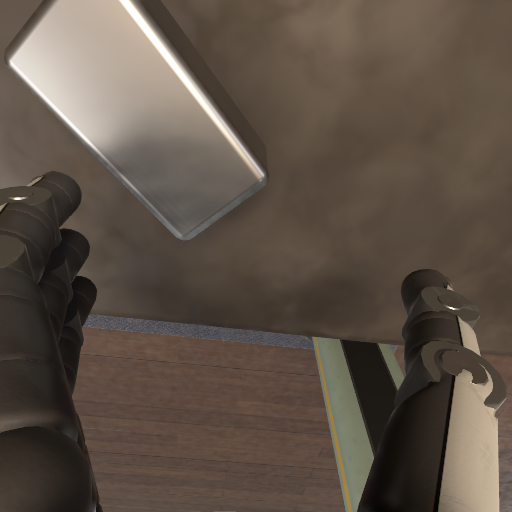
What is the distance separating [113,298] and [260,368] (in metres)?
1.512

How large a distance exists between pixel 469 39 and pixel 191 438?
2.240 meters

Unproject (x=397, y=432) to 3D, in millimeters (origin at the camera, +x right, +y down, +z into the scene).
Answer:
(32, 40, 72)

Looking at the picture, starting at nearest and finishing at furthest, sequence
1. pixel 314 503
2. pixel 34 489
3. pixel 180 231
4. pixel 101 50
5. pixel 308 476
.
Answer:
pixel 34 489 < pixel 101 50 < pixel 180 231 < pixel 308 476 < pixel 314 503

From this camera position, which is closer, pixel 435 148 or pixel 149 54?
pixel 149 54

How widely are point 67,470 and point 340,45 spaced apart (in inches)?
6.74

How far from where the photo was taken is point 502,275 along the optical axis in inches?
8.23

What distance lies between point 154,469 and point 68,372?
2.565 metres

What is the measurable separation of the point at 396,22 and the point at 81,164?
0.547 feet

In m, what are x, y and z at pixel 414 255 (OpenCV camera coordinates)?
(0.099, 0.000, 0.202)

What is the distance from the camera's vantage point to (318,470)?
215.5 cm

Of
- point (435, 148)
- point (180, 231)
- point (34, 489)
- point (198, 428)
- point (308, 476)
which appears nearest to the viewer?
point (34, 489)

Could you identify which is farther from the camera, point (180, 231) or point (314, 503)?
point (314, 503)

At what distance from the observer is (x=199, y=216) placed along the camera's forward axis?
0.440 feet

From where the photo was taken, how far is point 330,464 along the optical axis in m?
2.114

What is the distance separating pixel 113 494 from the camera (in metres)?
2.356

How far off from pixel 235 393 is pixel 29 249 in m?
1.817

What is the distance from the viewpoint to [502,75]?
15.0 centimetres

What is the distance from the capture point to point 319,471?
7.094 feet

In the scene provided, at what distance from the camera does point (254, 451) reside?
80.21 inches

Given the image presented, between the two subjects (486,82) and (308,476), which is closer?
(486,82)

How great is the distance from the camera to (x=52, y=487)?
0.118 feet

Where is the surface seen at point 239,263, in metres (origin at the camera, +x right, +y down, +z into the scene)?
(-0.011, 0.005, 0.206)
